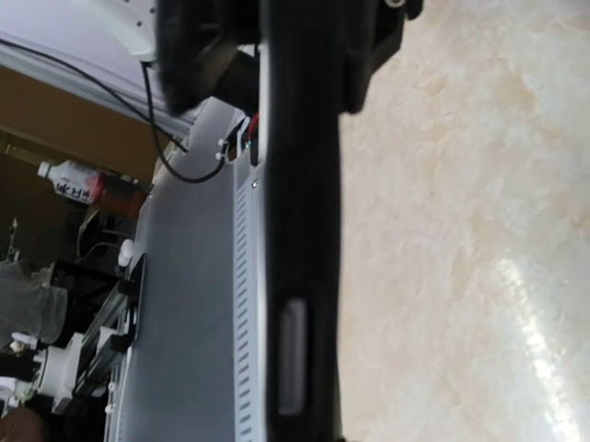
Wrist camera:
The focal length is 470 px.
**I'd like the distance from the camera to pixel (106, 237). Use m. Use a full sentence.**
Pixel (106, 237) sits 3.295 metres from the camera.

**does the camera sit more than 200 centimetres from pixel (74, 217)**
yes

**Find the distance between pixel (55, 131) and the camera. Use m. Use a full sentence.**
From where the picture was taken, pixel (55, 131) is about 1.549 metres away.

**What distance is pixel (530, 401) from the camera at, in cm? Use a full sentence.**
From the viewpoint of this photo, pixel (530, 401) is 18.2 centimetres away.

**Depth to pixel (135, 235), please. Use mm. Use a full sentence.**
Pixel (135, 235) has a depth from the camera of 952 millimetres.

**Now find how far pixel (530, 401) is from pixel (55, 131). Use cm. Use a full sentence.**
The distance from pixel (55, 131) to pixel (530, 401) is 170.3 centimetres.

